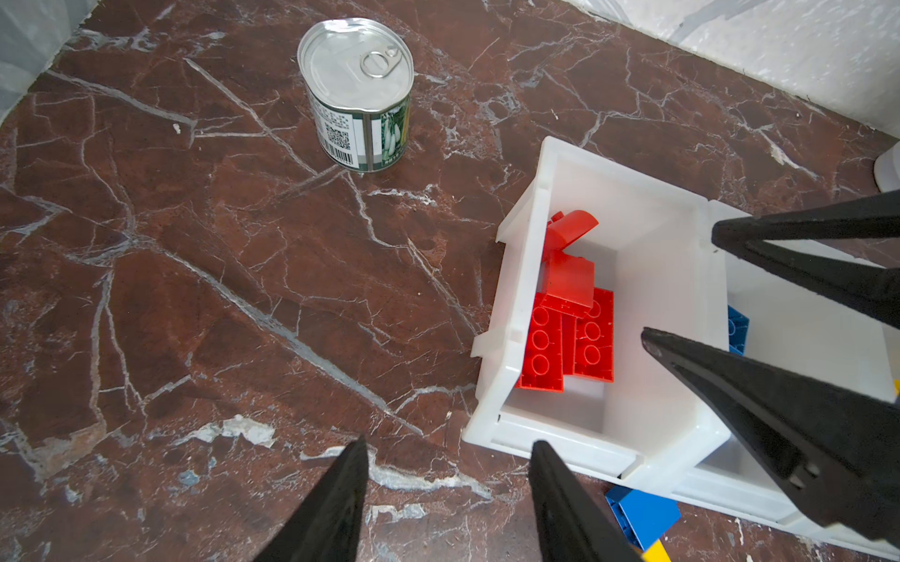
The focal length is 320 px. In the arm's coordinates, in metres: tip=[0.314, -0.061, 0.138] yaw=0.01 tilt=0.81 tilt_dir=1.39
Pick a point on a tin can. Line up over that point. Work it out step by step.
Tin can: at (354, 59)
Going straight down, the gripper lands at: (407, 423)
Offset right in the image ≈ -0.051 m
Offset up in the image ≈ 0.220 m
Image right, in the arm's axes = (cos(yaw), sin(yaw)) = (cos(0.01), sin(0.01)) = (1.000, 0.010)
Image up, in the arm's axes = (-sin(yaw), cos(yaw)) = (-0.010, 1.000)
Move = offset right × image right + offset up × image up = -0.051 × (1.000, 0.010) + 0.220 × (-0.010, 1.000) = (-0.053, 0.219) m
New position = tip + move = (0.314, -0.061) + (-0.053, 0.219) = (0.261, 0.158) m
Length of the move = √((-0.053)² + 0.219²) = 0.225 m
Lined up already (within 0.02 m)? 0.225 ≥ 0.02, so no
